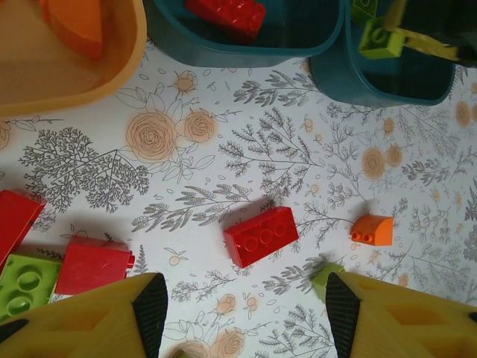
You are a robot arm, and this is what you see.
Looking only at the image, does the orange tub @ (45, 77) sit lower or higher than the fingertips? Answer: The orange tub @ (45, 77) is higher in the image.
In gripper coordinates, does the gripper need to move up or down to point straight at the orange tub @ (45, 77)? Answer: Shift up.
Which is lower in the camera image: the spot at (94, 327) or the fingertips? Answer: In the camera image, the spot at (94, 327) appears lower than the fingertips.
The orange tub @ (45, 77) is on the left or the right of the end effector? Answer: Hmm, left.
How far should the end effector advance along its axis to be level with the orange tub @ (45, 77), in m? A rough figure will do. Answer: Around 0.14 m forward.
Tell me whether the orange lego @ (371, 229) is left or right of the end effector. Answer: My answer: right.
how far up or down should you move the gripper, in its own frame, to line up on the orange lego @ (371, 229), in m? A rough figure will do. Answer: It's 0.11 m down.
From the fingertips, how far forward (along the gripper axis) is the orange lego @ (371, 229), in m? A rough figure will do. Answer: Roughly 0.19 m.
